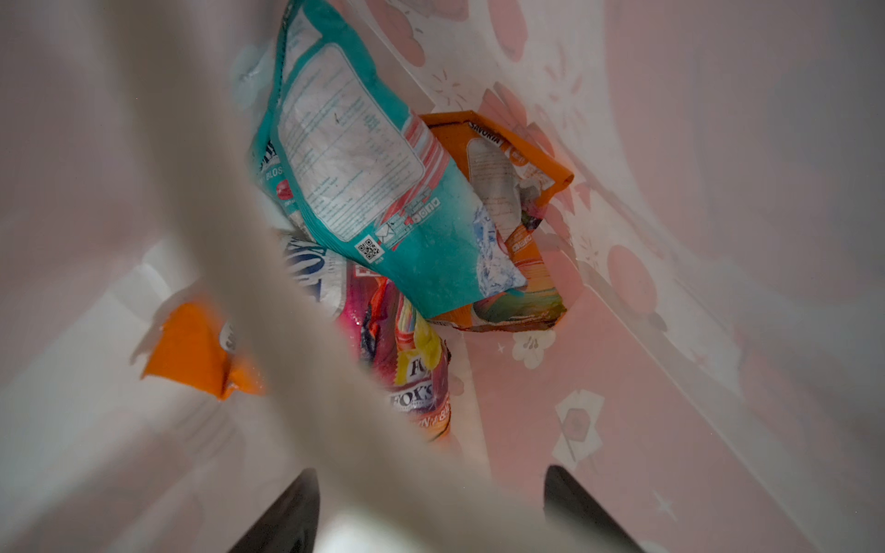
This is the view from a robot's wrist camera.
how far is the teal packet off the gripper centerline, left or right?
[a] right by 1.3 inches
[b] left by 1.3 inches
[b]
My hand camera: how far up or down to the teal packet from my aim?
[a] up by 2.9 inches
[b] down by 2.9 inches
[a]
